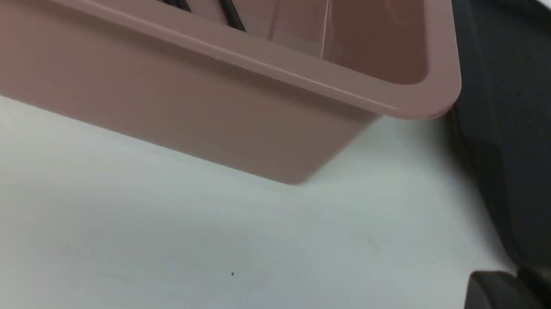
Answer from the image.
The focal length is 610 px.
Quick one: how much further out is pixel [386, 170] than pixel [112, 93] in centimetres? No need to be exact. 7
Find the distance between pixel [349, 60] and pixel [247, 4]. Answer in centimetres. No need to be exact. 9
camera to pixel [247, 4] longer than camera to the bin at [181, 83]? Yes.
Along the viewing direction, how far away is pixel [349, 60] in centimetres? No need to be exact. 33
Between pixel [466, 54] and pixel [67, 187], which is nearer the lens? pixel [67, 187]
From where this photo was taken, how far away is pixel [40, 35] in centimetres? No need to be exact. 22
How much distance lies between pixel [466, 54] and the bin at [181, 83], point to point in centimetres? No need to be exact. 21
